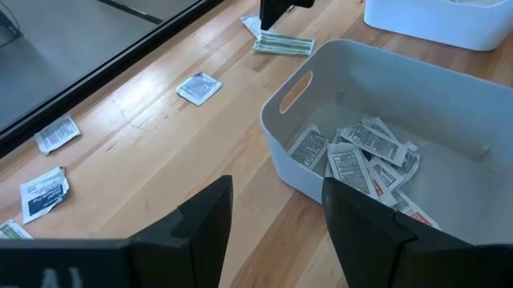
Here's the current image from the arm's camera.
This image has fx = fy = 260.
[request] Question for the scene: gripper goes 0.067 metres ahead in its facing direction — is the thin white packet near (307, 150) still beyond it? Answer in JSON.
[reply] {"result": true}
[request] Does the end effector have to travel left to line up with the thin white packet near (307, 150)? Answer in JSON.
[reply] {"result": false}
